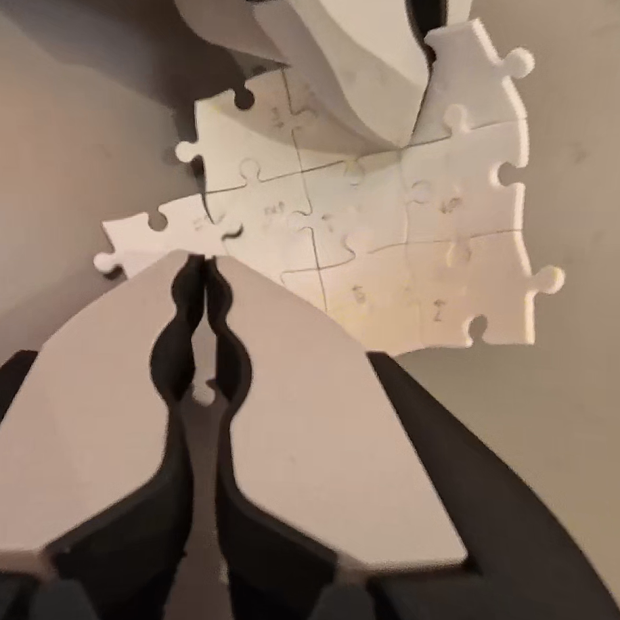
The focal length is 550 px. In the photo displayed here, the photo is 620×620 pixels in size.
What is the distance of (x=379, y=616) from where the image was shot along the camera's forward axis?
62mm

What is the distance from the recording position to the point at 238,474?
72 mm

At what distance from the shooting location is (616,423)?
18.6 centimetres

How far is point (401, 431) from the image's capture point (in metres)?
0.084

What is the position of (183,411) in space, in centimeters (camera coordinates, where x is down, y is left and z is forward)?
(2.9, 3.8, 14.8)

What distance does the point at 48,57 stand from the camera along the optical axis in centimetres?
14.8

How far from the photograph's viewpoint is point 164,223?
0.502 feet

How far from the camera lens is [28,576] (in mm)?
56

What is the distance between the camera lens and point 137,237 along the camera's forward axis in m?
0.148

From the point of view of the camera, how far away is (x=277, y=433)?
3.14 inches
